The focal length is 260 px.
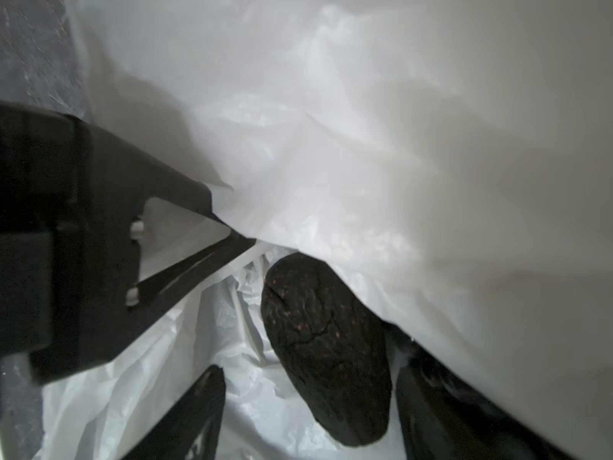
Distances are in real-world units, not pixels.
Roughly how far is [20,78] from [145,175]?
246mm

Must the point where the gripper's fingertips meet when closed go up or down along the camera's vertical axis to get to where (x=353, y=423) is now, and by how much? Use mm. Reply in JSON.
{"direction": "down", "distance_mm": 22}

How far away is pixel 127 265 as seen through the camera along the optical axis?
0.264 ft

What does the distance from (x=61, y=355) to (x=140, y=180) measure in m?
0.05

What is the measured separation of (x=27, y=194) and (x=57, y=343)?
37mm

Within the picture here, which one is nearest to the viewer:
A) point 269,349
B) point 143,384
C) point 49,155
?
point 49,155

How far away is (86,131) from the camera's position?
0.07 m

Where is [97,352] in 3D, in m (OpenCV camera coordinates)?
(-0.062, 0.034, 0.078)

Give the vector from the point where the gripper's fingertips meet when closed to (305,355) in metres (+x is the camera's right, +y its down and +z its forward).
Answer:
(-0.002, -0.002, 0.011)

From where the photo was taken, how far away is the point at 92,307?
74 millimetres

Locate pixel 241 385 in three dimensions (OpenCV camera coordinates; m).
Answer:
(-0.039, 0.088, 0.157)

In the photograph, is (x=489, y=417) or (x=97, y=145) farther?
(x=489, y=417)

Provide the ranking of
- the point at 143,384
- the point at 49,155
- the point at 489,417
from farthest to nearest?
the point at 143,384 > the point at 489,417 > the point at 49,155

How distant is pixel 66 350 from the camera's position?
71mm

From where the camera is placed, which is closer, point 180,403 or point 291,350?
point 180,403

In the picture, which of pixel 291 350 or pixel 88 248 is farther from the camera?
pixel 291 350

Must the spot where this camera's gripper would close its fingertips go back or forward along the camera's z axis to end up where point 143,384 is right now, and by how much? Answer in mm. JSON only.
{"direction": "forward", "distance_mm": 27}

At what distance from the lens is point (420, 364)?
116mm

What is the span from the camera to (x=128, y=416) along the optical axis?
0.392ft

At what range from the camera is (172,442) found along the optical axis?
0.06 meters

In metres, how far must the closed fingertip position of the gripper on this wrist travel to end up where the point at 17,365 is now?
0.22

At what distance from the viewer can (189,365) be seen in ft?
0.49

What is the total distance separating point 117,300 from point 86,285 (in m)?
0.01

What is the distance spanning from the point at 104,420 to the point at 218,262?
0.292 feet

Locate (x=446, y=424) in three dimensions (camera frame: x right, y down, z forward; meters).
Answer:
(0.035, 0.045, 0.063)

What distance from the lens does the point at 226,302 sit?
0.17 meters

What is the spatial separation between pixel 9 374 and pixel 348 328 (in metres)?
0.23
